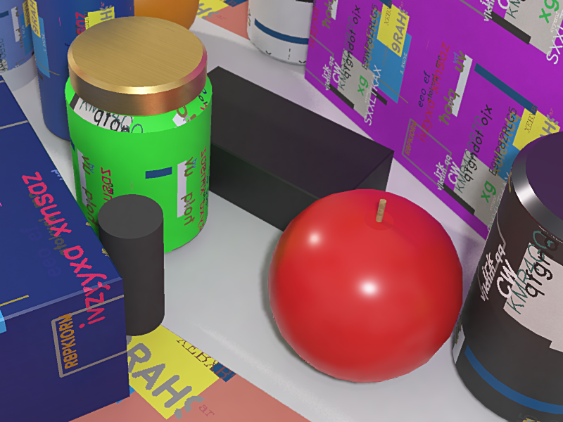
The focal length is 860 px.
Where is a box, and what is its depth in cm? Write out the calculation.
Position in the image: (283, 152)
Endpoints: (255, 216), (307, 109)
Span in pixels = sqrt((307 - 255)^2 + (216 - 109)^2) = 119 px
Real span: about 6.5 cm
Depth = focal length * real span / span in pixels = 860 * 6.5 / 119 = 47.0 cm
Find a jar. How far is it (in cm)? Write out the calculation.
Position in the image: (141, 120)
Endpoints: (70, 134), (210, 134)
Span in pixels = 210 - 70 = 140 px
Real span: about 6.2 cm
Depth = focal length * real span / span in pixels = 860 * 6.2 / 140 = 38.1 cm
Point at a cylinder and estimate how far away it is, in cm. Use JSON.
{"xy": [136, 257], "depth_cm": 35.0}
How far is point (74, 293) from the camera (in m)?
0.30
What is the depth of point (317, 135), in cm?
44.6
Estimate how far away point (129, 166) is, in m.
0.37
